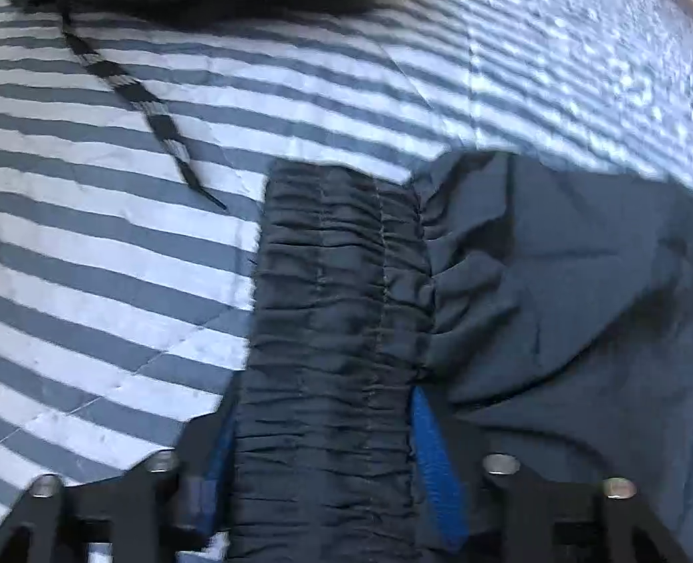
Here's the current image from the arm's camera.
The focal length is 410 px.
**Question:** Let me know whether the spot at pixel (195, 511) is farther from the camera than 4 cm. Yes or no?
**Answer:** yes

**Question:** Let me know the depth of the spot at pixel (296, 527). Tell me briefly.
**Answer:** 9.3 cm or so.

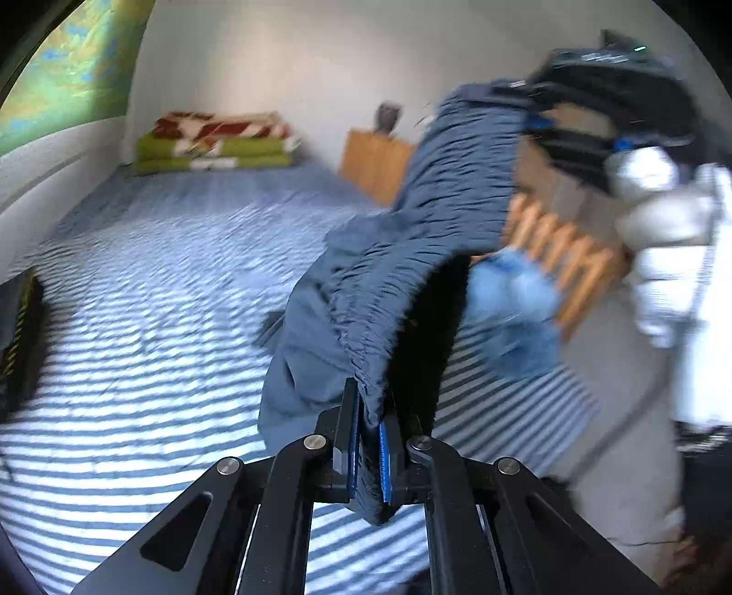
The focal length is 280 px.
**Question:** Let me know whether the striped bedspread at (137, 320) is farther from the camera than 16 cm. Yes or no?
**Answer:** yes

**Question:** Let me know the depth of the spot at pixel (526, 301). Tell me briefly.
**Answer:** 49.4 cm or so.

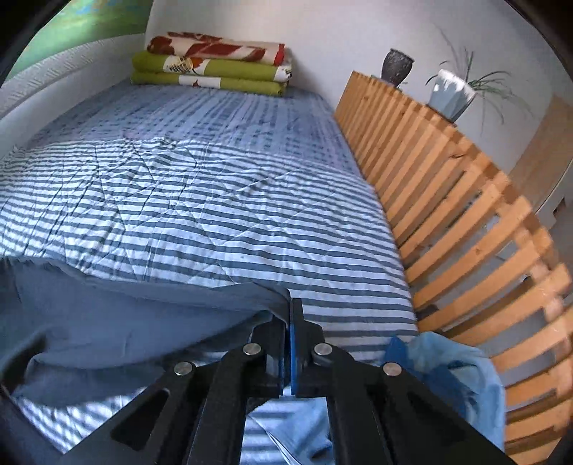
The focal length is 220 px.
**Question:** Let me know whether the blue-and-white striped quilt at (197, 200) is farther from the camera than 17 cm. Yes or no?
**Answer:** yes

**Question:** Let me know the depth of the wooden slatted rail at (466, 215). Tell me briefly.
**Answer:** 25.6 cm or so.

